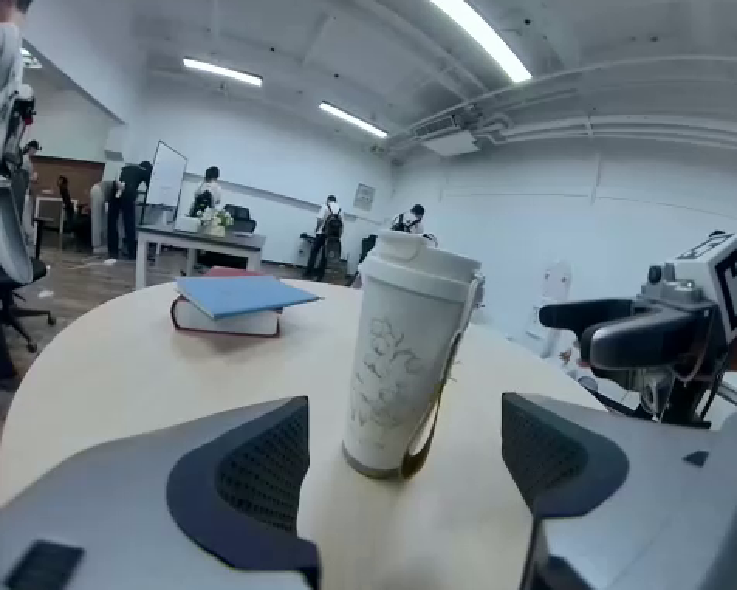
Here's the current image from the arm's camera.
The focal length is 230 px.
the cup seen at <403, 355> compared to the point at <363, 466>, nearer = the cup seen at <403, 355>
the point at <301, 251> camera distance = 5.249 meters
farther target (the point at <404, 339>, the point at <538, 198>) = the point at <538, 198>
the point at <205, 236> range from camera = 1.380 meters
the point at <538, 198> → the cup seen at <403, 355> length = 3.560 meters
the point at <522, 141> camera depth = 2.709 meters
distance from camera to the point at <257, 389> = 0.270 meters
